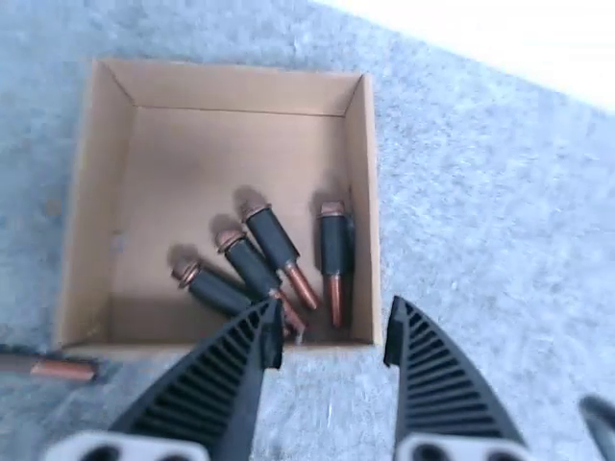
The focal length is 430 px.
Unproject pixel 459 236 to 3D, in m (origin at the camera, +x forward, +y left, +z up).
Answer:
(0.285, -0.092, -0.004)

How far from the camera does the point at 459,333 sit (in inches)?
10.65

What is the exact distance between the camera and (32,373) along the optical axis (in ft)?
0.791

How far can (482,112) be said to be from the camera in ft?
1.008

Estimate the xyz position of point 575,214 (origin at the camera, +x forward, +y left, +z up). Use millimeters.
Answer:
(297, -175, 11)

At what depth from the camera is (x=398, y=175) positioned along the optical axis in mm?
291

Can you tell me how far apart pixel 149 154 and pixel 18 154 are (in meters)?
0.079

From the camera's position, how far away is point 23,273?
25.3 cm

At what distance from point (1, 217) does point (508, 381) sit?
1.056ft

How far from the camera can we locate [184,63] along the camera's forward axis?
0.235 m

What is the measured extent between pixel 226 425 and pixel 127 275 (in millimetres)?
198

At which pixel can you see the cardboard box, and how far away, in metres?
[91,212], 0.222 metres

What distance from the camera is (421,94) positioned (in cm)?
30.6

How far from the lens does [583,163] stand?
307mm

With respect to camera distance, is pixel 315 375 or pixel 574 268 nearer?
pixel 315 375

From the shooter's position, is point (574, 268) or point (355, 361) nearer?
point (355, 361)

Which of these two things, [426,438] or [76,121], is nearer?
[426,438]

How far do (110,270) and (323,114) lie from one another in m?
0.163
